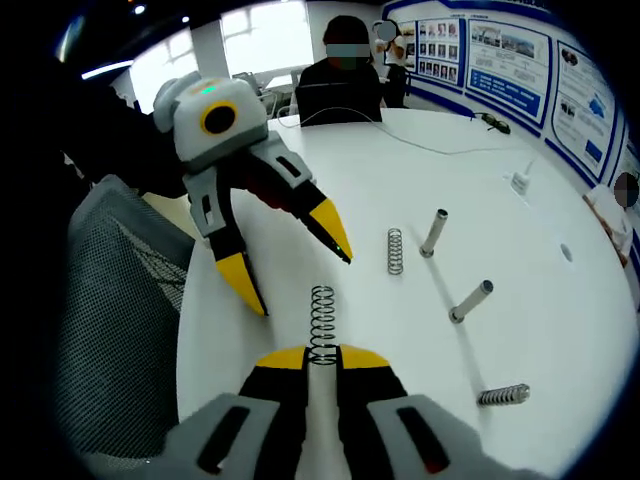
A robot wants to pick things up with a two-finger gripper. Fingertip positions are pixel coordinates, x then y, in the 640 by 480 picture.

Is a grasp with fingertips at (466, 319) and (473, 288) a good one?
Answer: Yes

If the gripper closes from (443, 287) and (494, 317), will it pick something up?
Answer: Yes

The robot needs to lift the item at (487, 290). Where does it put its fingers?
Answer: [[452, 294], [487, 313]]

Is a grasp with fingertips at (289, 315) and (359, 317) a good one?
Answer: Yes

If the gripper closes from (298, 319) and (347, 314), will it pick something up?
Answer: Yes

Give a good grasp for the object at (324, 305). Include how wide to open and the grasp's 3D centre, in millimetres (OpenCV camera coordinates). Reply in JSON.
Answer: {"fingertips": [[300, 313], [347, 312]], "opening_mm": 41, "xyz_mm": [0, 57, 178]}

